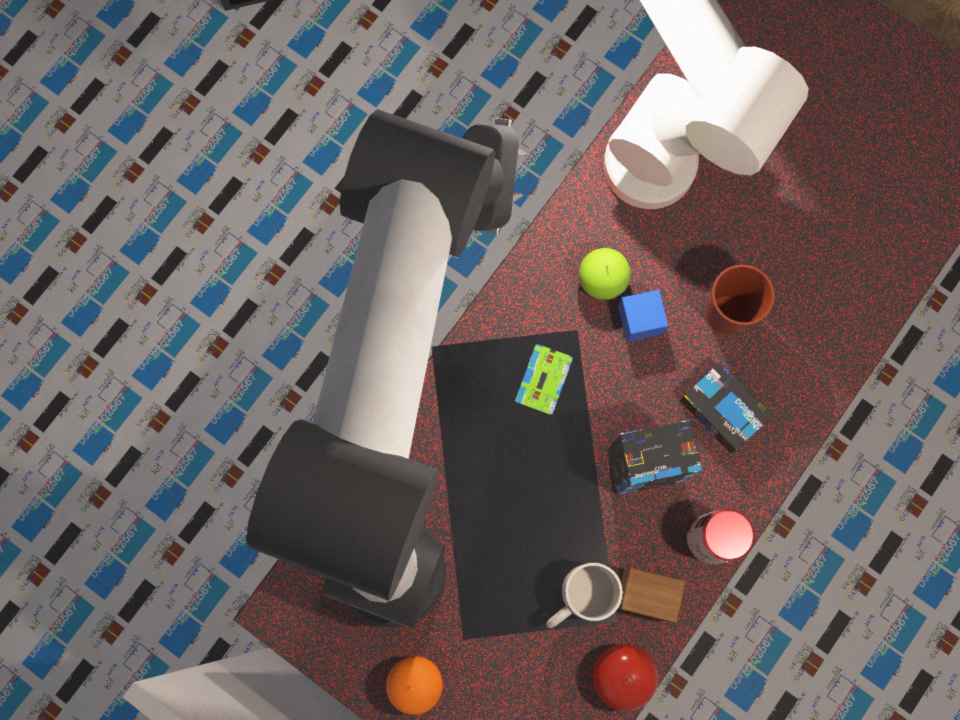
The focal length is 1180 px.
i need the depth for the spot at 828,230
Approx. 1.67 m

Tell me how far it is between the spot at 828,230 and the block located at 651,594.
Approx. 0.58 m

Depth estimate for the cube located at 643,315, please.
Approx. 1.59 m

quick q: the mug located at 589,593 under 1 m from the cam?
Nope

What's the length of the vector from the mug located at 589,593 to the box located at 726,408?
Approx. 0.31 m

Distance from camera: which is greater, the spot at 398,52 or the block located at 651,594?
The spot at 398,52

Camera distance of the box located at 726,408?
Approx. 1.58 m

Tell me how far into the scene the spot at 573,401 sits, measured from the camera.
Approx. 1.62 m

